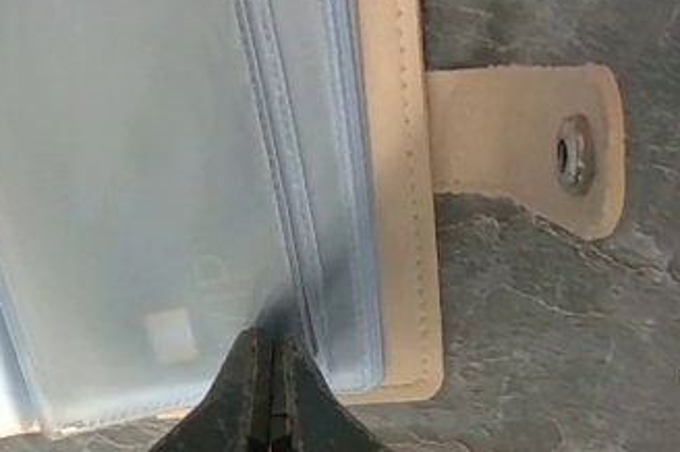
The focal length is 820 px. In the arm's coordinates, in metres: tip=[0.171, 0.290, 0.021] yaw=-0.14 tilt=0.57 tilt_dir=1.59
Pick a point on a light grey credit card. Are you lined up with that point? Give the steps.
Light grey credit card: pixel (108, 171)
Where the gripper would land: (272, 335)
Offset right in the image ≈ -0.029 m
Offset up in the image ≈ 0.032 m
Image right, in the arm's axes = (cos(yaw), sin(yaw)) = (cos(-0.14), sin(-0.14)) = (0.990, -0.140)
Image up, in the arm's axes = (-sin(yaw), cos(yaw)) = (0.140, 0.990)
Move = offset right × image right + offset up × image up = -0.029 × (0.990, -0.140) + 0.032 × (0.140, 0.990) = (-0.024, 0.036) m
Target = tip + move = (0.171, 0.290) + (-0.024, 0.036) = (0.147, 0.326) m
Length of the move = √((-0.024)² + 0.036²) = 0.043 m
Lined up (within 0.02 m)? 0.043 ≥ 0.02, so no
